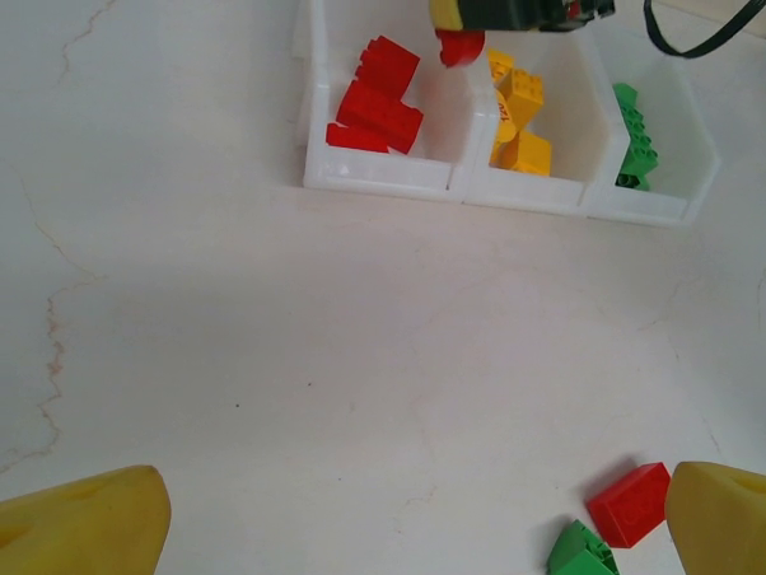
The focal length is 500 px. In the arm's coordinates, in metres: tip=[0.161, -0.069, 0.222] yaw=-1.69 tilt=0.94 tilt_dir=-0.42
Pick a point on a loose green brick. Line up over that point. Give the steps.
Loose green brick: pixel (585, 564)
Going straight down, the gripper lands at: (272, 522)
Error right in the image ≈ 0.185 m
Error up in the image ≈ -0.024 m
Image right, in the arm's axes = (cos(yaw), sin(yaw)) = (cos(-1.69), sin(-1.69)) = (-0.119, -0.993)
Image up, in the arm's axes = (-sin(yaw), cos(yaw)) = (0.993, -0.119)
Move = error right × image right + error up × image up = 0.185 × (-0.119, -0.993) + (-0.024) × (0.993, -0.119) = (-0.046, -0.181) m
New position = tip + move = (0.161, -0.069) + (-0.046, -0.181) = (0.115, -0.250) m
Length of the move = √((-0.046)² + (-0.181)²) = 0.187 m
Lined up before moving (within 0.02 m)? 0.187 ≥ 0.02, so no
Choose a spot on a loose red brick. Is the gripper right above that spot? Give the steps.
Loose red brick: pixel (630, 503)
Going straight down, the gripper lands at: (272, 522)
Error right in the image ≈ 0.230 m
Error up in the image ≈ 0.011 m
Image right, in the arm's axes = (cos(yaw), sin(yaw)) = (cos(-1.69), sin(-1.69)) = (-0.119, -0.993)
Image up, in the arm's axes = (-sin(yaw), cos(yaw)) = (0.993, -0.119)
Move = error right × image right + error up × image up = 0.230 × (-0.119, -0.993) + 0.011 × (0.993, -0.119) = (-0.016, -0.230) m
New position = tip + move = (0.161, -0.069) + (-0.016, -0.230) = (0.145, -0.299) m
Length of the move = √((-0.016)² + (-0.230)²) = 0.231 m
Lined up (within 0.02 m)? 0.231 ≥ 0.02, so no
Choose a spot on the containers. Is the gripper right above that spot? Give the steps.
Containers: pixel (509, 191)
Going straight down, the gripper lands at: (272, 522)
Error right in the image ≈ 0.149 m
Error up in the image ≈ 0.233 m
Image right, in the arm's axes = (cos(yaw), sin(yaw)) = (cos(-1.69), sin(-1.69)) = (-0.119, -0.993)
Image up, in the arm's axes = (-sin(yaw), cos(yaw)) = (0.993, -0.119)
Move = error right × image right + error up × image up = 0.149 × (-0.119, -0.993) + 0.233 × (0.993, -0.119) = (0.214, -0.176) m
New position = tip + move = (0.161, -0.069) + (0.214, -0.176) = (0.375, -0.245) m
Length of the move = √(0.214² + (-0.176)²) = 0.277 m
Lined up (within 0.02 m)? 0.277 ≥ 0.02, so no
